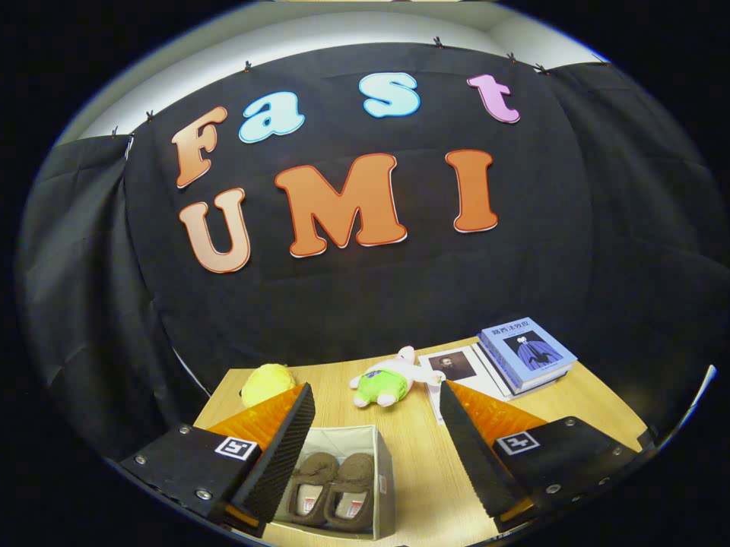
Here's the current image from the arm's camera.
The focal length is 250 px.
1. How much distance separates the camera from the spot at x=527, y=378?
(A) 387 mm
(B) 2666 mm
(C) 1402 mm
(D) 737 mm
(A)
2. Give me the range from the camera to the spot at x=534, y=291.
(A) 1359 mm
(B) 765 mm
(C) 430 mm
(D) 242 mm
(B)
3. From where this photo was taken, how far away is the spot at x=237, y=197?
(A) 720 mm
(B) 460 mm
(A)
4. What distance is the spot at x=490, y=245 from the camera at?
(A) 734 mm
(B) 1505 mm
(A)
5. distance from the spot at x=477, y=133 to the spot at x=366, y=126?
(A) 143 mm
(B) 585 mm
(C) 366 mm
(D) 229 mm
(C)
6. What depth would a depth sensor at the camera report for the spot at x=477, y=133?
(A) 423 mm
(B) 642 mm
(B)
